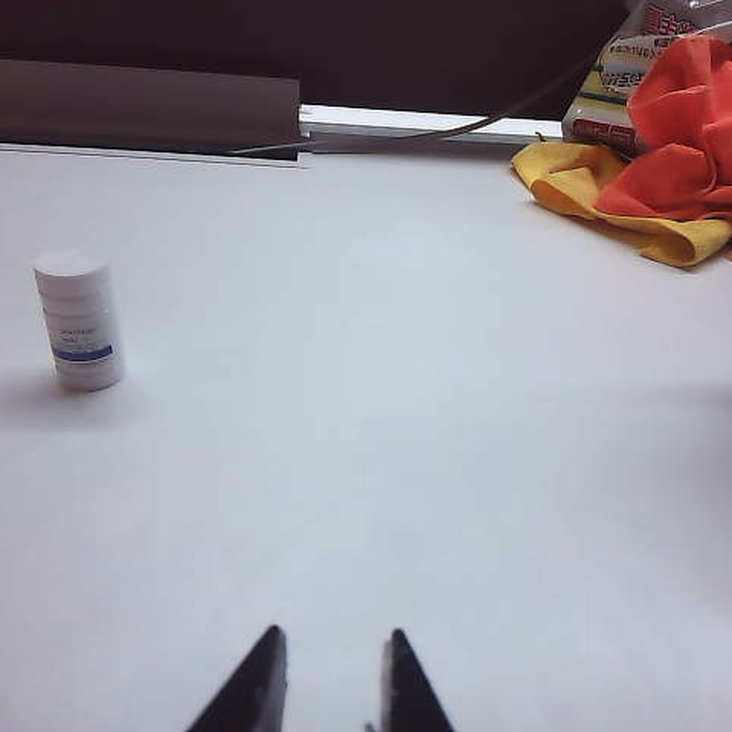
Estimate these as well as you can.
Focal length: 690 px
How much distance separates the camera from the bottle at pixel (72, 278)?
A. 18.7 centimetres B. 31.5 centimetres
B.

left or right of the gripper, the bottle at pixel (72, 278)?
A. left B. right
A.

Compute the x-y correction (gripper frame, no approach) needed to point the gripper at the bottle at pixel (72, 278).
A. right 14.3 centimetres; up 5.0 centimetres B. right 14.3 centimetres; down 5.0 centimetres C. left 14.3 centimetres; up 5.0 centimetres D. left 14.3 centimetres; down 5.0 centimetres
D.

